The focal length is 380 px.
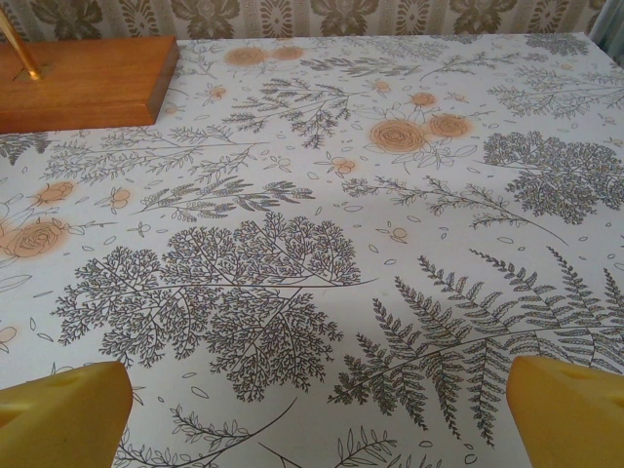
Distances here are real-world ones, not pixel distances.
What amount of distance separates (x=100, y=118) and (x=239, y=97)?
10.6cm

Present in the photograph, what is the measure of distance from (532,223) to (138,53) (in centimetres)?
34.0

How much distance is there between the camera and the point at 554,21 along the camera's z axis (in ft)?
1.298

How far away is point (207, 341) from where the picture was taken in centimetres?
17.8

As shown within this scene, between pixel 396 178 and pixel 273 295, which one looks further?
pixel 396 178

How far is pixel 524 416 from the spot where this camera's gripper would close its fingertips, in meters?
0.048

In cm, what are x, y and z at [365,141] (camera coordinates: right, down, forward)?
(3.6, -6.6, 27.3)

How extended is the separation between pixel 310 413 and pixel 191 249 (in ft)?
0.361

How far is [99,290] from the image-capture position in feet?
0.647

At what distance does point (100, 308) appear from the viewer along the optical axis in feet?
0.623

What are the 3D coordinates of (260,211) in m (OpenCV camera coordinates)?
(-0.033, -0.014, 0.231)

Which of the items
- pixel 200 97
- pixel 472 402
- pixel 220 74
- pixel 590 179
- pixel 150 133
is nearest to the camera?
pixel 472 402

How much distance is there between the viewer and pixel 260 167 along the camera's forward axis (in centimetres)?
25.8

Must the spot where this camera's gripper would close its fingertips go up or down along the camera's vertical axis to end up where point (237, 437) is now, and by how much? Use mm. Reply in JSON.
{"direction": "down", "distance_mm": 46}

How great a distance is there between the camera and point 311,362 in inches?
6.71

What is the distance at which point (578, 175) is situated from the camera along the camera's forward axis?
0.246 m

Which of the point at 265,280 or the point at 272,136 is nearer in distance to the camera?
the point at 265,280

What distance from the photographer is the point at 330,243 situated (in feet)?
0.703

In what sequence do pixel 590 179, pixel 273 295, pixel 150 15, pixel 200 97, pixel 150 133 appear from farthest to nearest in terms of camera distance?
pixel 150 15 → pixel 200 97 → pixel 150 133 → pixel 590 179 → pixel 273 295

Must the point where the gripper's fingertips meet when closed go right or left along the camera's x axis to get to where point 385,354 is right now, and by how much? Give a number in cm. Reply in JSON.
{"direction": "right", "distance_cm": 3.1}

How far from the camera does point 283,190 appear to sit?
0.242 meters

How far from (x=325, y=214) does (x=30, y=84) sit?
0.871 feet

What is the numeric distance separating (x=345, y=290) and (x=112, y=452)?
12.6 centimetres

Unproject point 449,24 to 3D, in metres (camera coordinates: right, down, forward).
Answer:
(0.143, -0.221, 0.399)

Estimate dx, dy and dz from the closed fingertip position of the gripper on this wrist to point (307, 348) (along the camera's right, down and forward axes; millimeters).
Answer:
(-5, 17, 82)

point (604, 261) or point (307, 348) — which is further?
point (604, 261)

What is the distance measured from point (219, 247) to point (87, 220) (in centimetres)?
8.7
